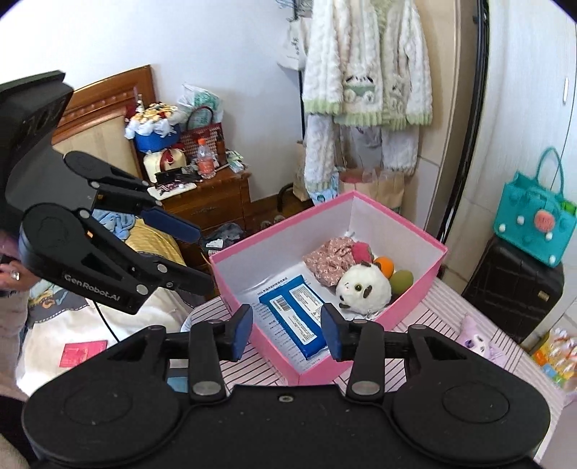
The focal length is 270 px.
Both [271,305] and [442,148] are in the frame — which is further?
[442,148]

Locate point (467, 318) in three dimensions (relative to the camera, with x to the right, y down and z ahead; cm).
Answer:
(28.3, 10.5, 34.0)

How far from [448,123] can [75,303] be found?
162.8 cm

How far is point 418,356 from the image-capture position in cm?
6.7

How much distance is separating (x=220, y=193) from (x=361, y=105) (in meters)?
0.673

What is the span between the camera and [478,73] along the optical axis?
487 mm

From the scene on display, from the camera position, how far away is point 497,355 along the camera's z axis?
0.938 ft

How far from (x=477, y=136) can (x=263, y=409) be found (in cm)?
113.6

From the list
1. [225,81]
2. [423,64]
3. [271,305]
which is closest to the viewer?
[271,305]

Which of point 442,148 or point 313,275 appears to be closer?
point 313,275

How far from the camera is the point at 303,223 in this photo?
43.3cm

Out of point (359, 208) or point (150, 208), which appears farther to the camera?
point (359, 208)

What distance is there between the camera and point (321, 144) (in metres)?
0.962

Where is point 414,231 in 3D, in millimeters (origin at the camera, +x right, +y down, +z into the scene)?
(203, -31, 390)

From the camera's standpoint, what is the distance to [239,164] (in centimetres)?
112.2

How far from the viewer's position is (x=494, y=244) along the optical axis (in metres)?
0.717

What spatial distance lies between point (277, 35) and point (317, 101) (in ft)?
2.376

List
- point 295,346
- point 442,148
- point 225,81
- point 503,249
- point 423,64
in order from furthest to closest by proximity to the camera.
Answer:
point 225,81
point 442,148
point 423,64
point 503,249
point 295,346

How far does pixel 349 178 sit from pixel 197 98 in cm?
82.1

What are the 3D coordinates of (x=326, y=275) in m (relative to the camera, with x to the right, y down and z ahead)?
(0.062, 0.037, 0.402)

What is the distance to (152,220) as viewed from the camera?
202mm

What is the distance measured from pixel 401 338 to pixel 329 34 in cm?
92.5

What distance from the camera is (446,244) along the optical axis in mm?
1113
